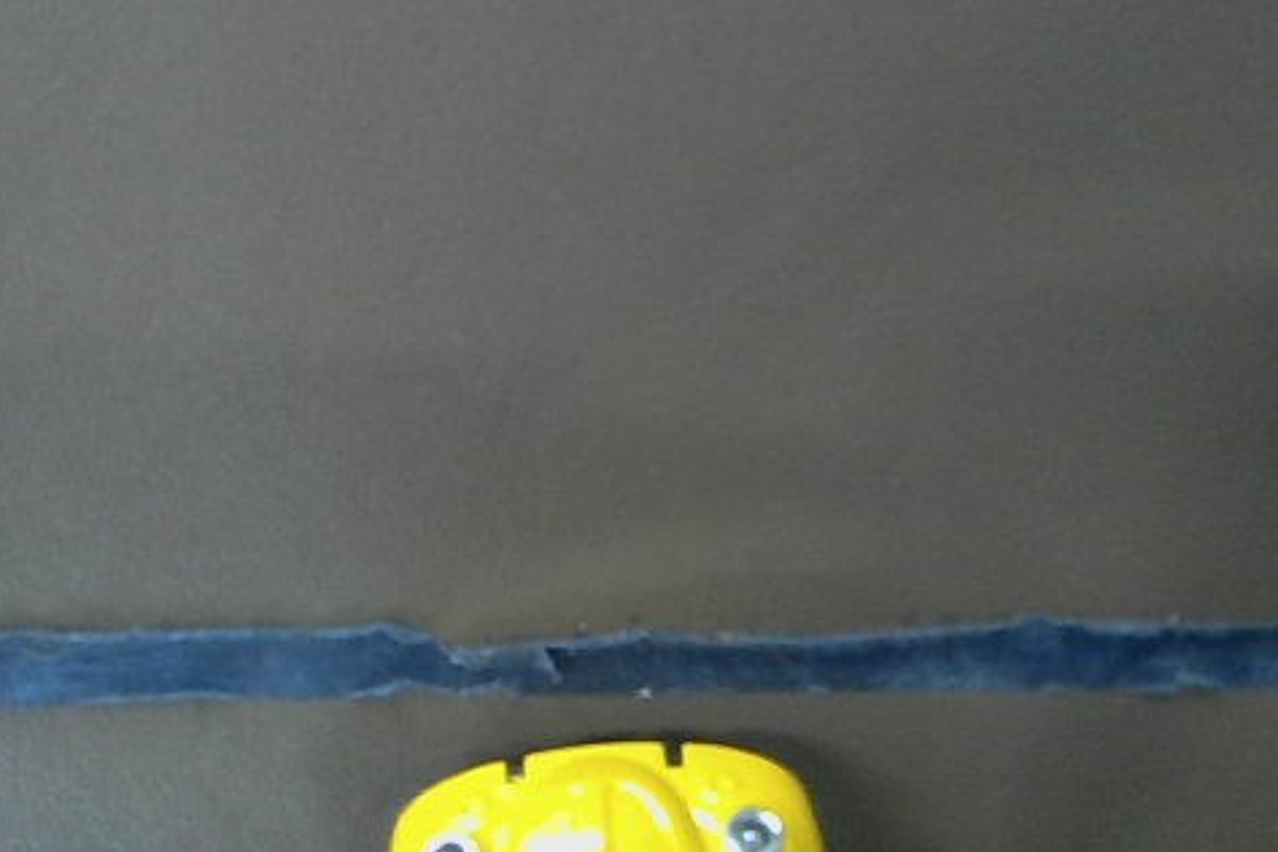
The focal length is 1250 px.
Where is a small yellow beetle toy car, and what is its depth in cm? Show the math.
Position in the image: (607, 820)
Endpoints: (397, 822), (815, 822)
Apparent span = 815 − 397 = 418 px
True span ≈ 4.5 cm
Depth = focal length × true span / apparent span = 1250 × 4.5 / 418 = 13.5 cm
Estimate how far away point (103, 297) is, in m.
0.137
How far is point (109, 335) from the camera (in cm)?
13.7
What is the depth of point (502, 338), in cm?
13.7
